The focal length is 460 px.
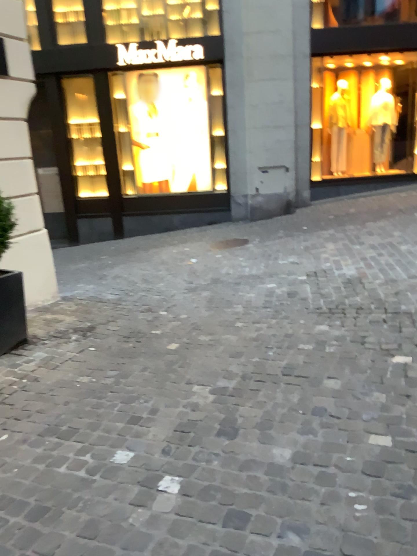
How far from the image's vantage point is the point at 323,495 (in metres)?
1.72

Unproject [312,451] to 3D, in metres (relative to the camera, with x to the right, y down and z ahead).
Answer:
(0.46, 0.78, 1.99)

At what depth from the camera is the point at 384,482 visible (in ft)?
5.73

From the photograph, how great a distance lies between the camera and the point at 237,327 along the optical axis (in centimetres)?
370

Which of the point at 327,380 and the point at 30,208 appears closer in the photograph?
the point at 327,380

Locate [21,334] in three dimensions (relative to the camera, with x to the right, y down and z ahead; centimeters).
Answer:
(-151, 51, 374)

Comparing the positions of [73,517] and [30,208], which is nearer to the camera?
[73,517]

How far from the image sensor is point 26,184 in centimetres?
455

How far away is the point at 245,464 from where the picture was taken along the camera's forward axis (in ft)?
6.40

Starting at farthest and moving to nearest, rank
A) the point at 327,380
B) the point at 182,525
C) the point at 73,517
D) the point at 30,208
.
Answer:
the point at 30,208 > the point at 327,380 > the point at 73,517 > the point at 182,525

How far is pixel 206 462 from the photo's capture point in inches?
78.5

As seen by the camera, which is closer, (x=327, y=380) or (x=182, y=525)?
(x=182, y=525)

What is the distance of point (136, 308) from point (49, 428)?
2164mm

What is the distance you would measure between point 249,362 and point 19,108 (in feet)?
10.9

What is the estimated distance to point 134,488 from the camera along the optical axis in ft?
6.14

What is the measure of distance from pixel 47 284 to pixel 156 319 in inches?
45.4

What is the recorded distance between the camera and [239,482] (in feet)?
6.06

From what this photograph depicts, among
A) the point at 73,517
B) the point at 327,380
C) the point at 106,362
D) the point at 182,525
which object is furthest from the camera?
the point at 106,362

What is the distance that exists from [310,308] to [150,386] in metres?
1.76

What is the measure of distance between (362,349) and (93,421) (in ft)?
5.76

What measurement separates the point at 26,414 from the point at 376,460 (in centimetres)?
188

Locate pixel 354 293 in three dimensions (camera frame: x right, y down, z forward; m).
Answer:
(1.38, 0.20, 4.33)

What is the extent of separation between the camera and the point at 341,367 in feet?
9.14
